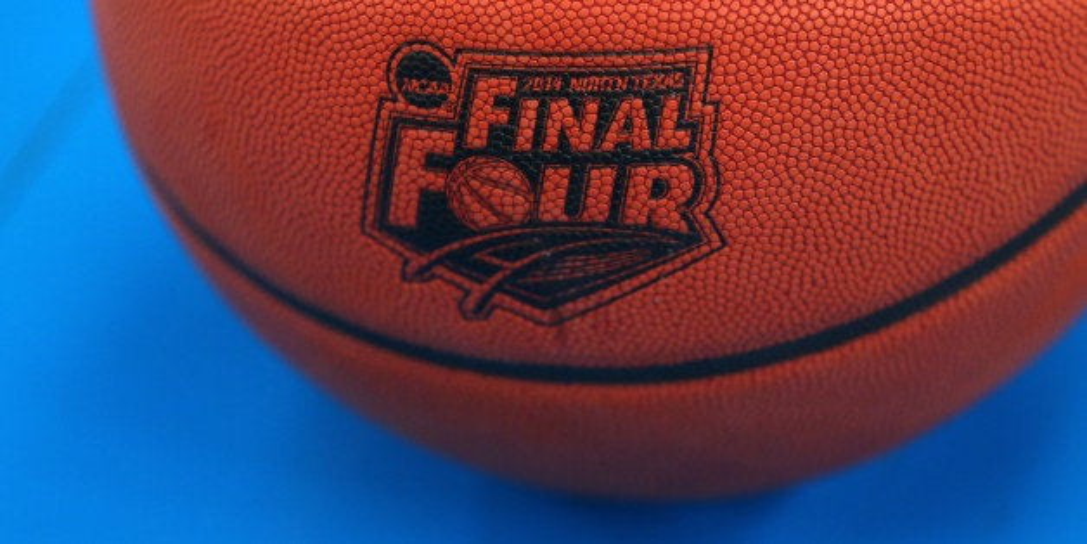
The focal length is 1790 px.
Can you tell how far the final four logo seen at (x=542, y=175) is from the camera? Answer in a sentence. Relative to the camera, the final four logo seen at (x=542, y=175) sits at a depth of 37.1 centimetres.
The spot at (x=849, y=175) is how far from the camera? Tell me briefly. The spot at (x=849, y=175) is at a depth of 36.9 centimetres.
What is the distance between the final four logo seen at (x=542, y=175) and the spot at (x=849, y=175), measured point to point? Answer in a sentence. A straight line from the final four logo seen at (x=542, y=175) to the spot at (x=849, y=175) would be 6.3 centimetres long.
In three-dimensional space, how far apart are the spot at (x=308, y=189) and the spot at (x=553, y=174)? Answer in a sentence. The 3D distance between the spot at (x=308, y=189) and the spot at (x=553, y=174) comes to 5.6 centimetres.
Camera distance of the spot at (x=279, y=239)? Tell me briefly. The spot at (x=279, y=239) sits 40.3 centimetres from the camera.
Looking at this photo, what's the depth of the spot at (x=308, y=189)? Answer in a sentence. The camera sees the spot at (x=308, y=189) at a depth of 38.9 centimetres.
